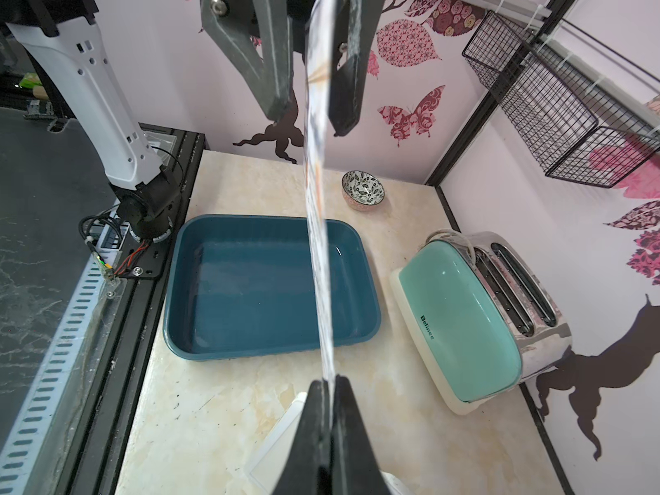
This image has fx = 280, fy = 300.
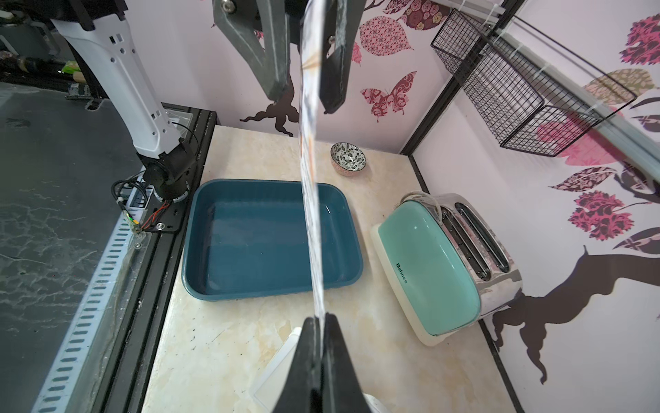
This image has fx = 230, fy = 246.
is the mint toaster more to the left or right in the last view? right
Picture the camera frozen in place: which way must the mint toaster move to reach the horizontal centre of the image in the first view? left
